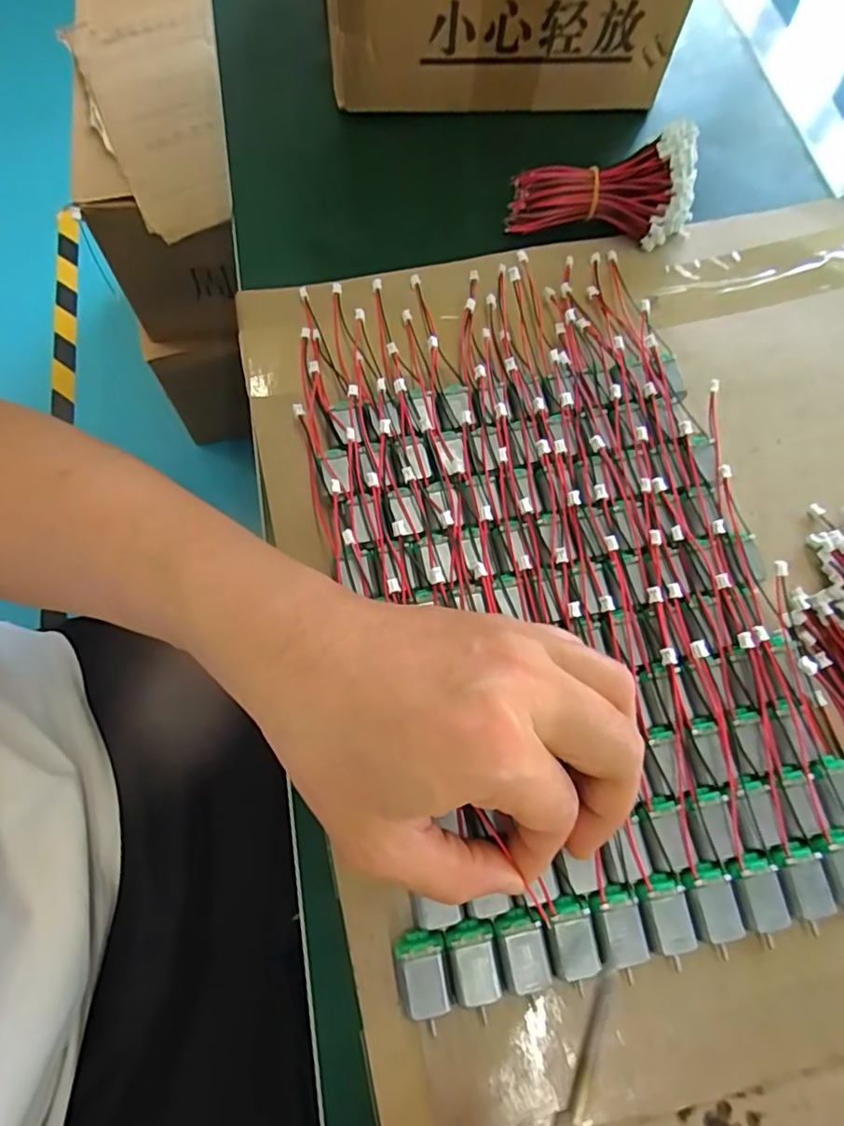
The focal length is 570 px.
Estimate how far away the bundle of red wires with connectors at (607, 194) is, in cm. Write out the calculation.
Edges: (504, 231), (697, 169)
True size ≈ 11.9 cm
Apparent size = √((697 − 504)² + (231 − 169)²) = 203 px
Depth = focal length × true size / apparent size = 570 × 11.9 / 203 = 33.4 cm
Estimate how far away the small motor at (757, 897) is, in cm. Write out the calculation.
Edges: (743, 855), (770, 942)
True size ≈ 3.7 cm
Apparent size = √((770 − 743)² + (942 − 855)²) = 91 px
Depth = focal length × true size / apparent size = 570 × 3.7 / 91 = 23.2 cm
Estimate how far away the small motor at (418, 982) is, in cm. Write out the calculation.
Edges: (415, 929), (427, 1022)
True size ≈ 3.6 cm
Apparent size = √((427 − 415)² + (1022 − 929)²) = 94 px
Depth = focal length × true size / apparent size = 570 × 3.6 / 94 = 21.8 cm
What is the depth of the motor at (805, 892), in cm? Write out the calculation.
Edges: (790, 843), (819, 922)
True size ≈ 3.5 cm
Apparent size = √((819 − 790)² + (922 − 843)²) = 84 px
Depth = focal length × true size / apparent size = 570 × 3.5 / 84 = 23.8 cm
